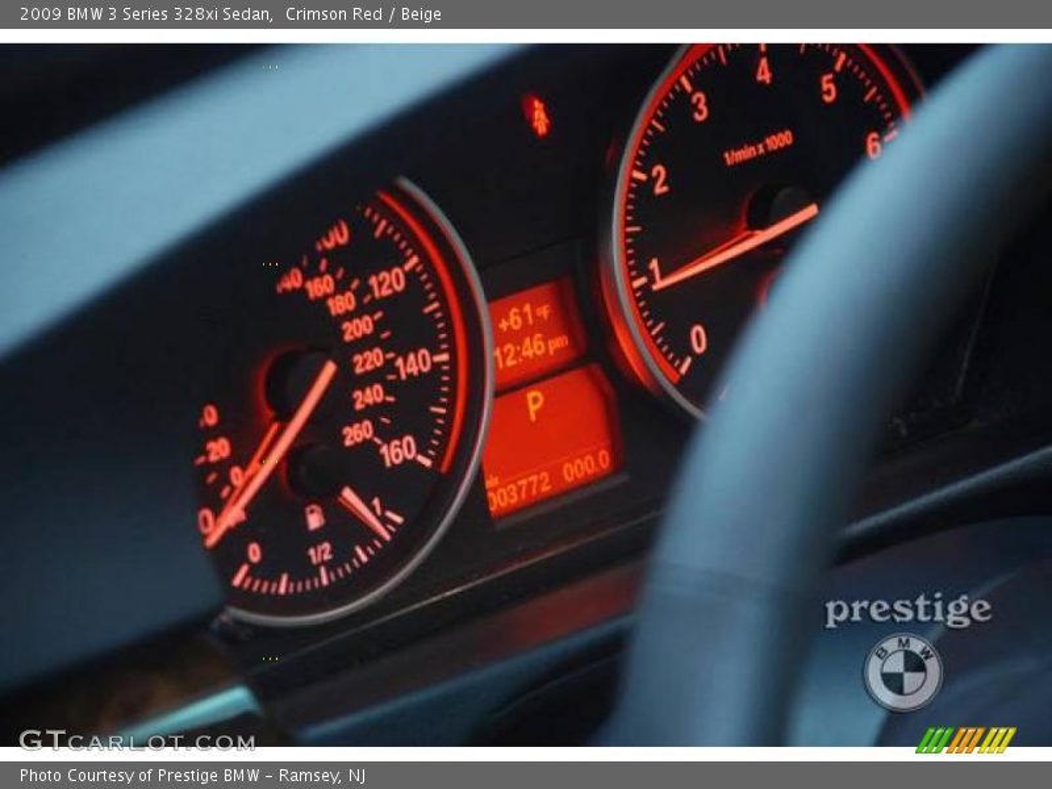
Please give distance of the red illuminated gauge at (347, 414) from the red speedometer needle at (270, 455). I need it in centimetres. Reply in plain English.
Roughly 2.5 cm in a straight line.
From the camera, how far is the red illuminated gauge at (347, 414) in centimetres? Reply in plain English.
About 70.0 cm from the camera.
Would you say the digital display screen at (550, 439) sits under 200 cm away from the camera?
yes
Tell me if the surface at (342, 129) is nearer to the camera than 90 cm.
yes
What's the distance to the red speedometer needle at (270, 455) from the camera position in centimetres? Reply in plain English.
68.2 cm, roughly.
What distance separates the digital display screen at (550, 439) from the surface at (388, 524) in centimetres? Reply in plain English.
Close to 5.3 cm.
